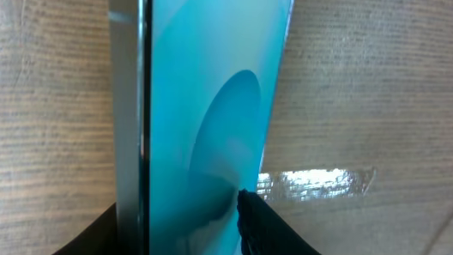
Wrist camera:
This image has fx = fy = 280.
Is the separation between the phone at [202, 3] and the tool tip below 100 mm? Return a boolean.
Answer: true
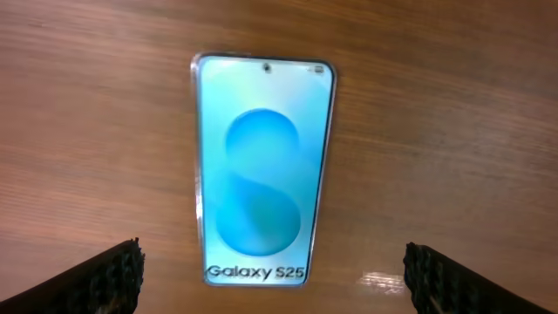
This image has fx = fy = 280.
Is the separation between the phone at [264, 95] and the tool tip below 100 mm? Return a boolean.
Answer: true
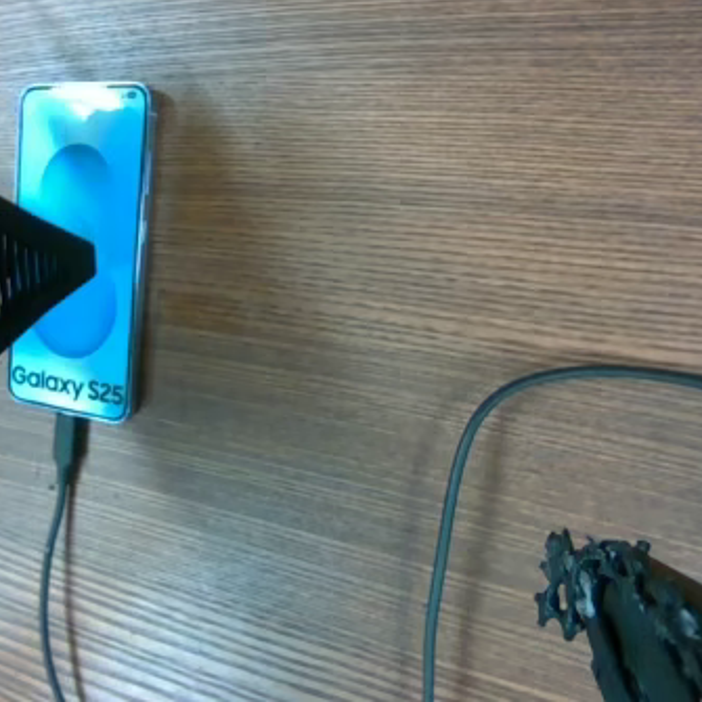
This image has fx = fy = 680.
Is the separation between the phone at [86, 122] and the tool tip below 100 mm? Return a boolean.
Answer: false
